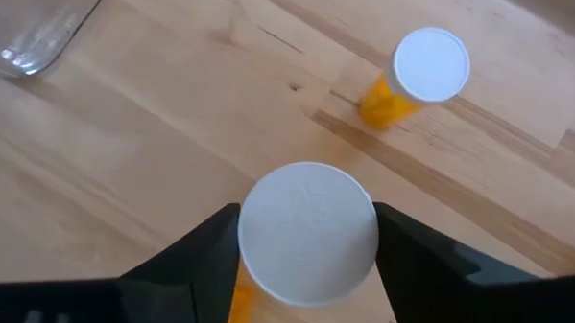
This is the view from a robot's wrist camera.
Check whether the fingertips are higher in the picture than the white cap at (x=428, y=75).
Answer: No
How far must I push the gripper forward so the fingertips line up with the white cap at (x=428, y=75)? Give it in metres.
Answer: About 0.014 m
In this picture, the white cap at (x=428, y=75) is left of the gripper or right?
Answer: Right
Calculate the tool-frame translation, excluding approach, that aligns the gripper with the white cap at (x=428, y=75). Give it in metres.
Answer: Right: 0.041 m; up: 0.047 m
